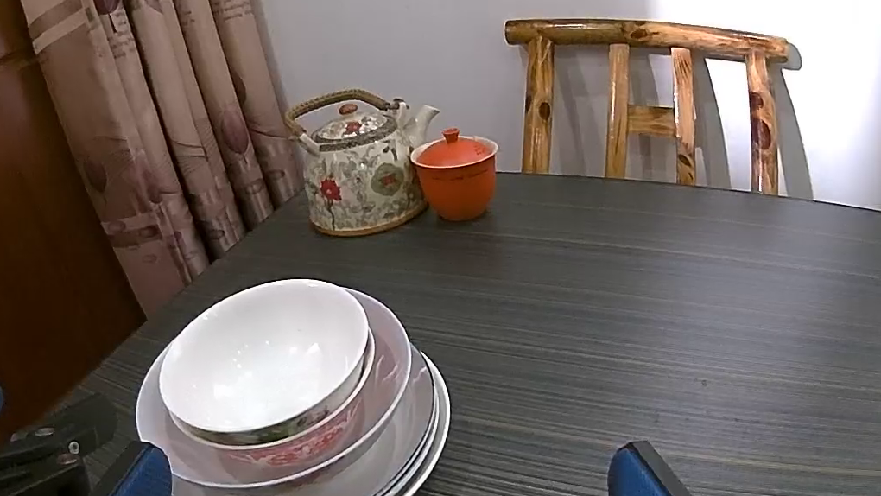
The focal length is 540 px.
The span of the orange container from edge to edge is 78 mm.
Looking through the camera, the white bowl @ (273,355) is about 278 mm away.
The actual distance between the orange container @ (456,168) and the white bowl @ (273,355) is close to 291 mm.
